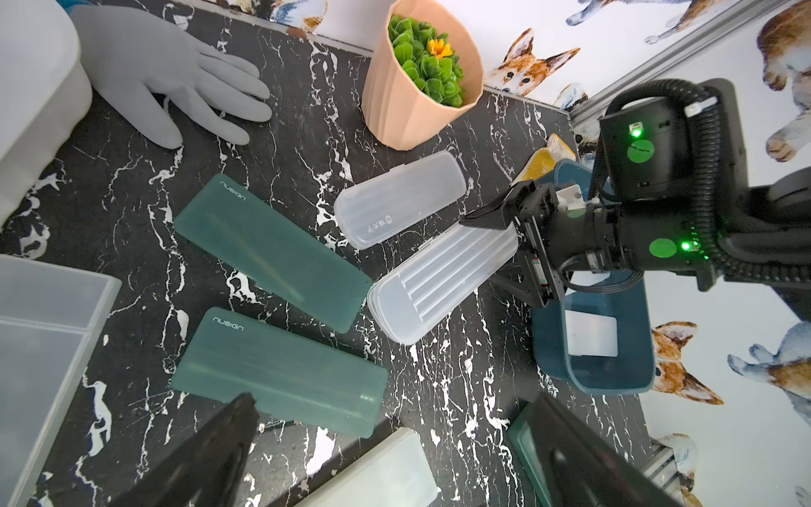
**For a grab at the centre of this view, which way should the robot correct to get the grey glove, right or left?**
left

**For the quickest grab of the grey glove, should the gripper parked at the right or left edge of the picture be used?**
left

